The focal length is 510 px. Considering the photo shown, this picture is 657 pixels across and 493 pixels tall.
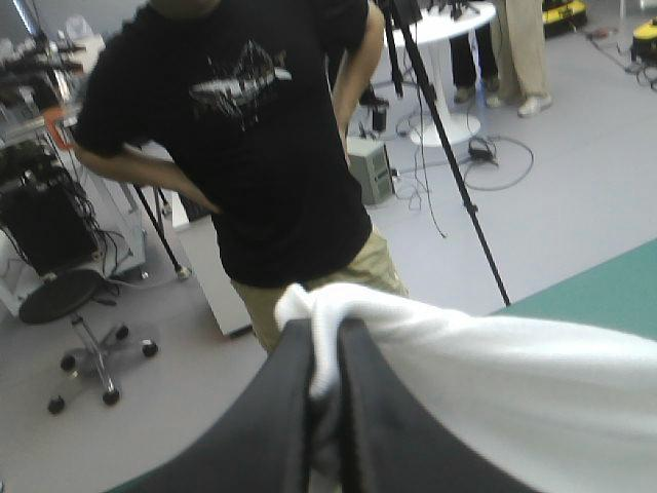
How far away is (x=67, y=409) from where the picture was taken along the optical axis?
1.978 m

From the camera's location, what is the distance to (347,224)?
1.020 metres

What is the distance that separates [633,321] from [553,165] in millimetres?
1923

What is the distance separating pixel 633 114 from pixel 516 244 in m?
1.270

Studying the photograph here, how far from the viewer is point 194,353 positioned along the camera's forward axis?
80.54 inches

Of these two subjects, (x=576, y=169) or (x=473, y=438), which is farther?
(x=576, y=169)

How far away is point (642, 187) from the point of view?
219.6cm

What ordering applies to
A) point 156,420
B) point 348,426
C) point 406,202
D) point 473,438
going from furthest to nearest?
1. point 406,202
2. point 156,420
3. point 473,438
4. point 348,426

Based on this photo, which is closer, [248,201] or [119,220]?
[248,201]

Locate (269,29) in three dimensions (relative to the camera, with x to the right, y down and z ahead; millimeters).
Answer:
(-86, -302, 803)

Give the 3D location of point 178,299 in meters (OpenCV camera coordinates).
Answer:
(-0.690, 0.369, 2.401)

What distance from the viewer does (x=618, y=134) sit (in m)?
2.610

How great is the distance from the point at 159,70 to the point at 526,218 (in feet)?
6.045

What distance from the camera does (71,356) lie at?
87.60 inches

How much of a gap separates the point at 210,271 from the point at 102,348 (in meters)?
0.662

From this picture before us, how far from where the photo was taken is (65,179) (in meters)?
2.612

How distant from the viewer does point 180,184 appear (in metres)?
0.964

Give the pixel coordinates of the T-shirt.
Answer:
(493, 391)
